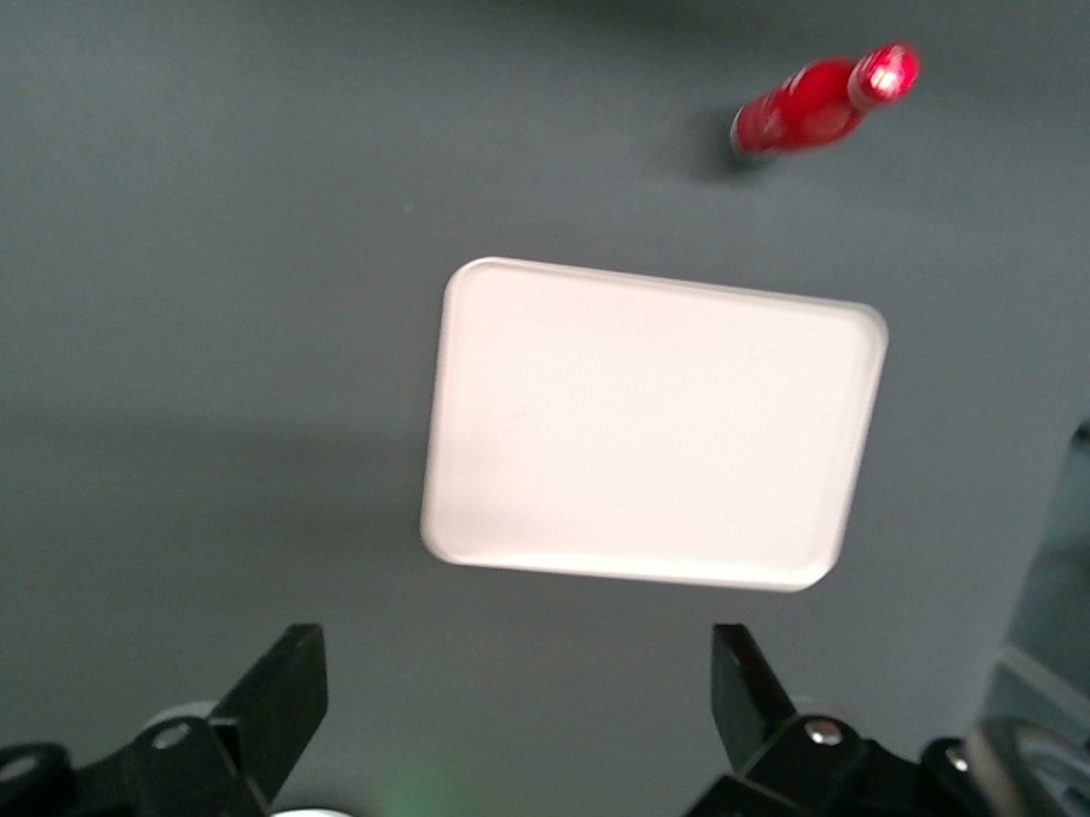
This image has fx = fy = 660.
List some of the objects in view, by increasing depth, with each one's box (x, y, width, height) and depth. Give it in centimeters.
1. red bottle: [731, 43, 189, 115], 38.7 cm
2. white rectangular tray: [422, 259, 465, 332], 56.3 cm

